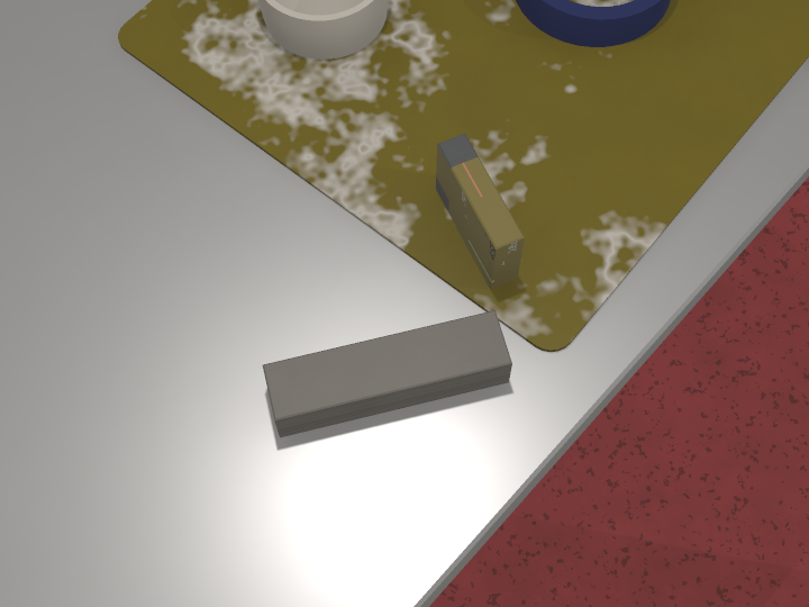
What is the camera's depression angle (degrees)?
~64°
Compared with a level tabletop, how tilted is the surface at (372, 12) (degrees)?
~88°
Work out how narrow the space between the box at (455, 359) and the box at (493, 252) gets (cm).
~2 cm
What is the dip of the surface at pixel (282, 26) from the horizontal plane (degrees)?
~88°
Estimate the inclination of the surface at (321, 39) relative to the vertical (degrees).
~3°
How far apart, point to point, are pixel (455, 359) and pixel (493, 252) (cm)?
~5 cm
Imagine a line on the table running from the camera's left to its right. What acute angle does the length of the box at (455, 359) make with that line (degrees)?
~14°
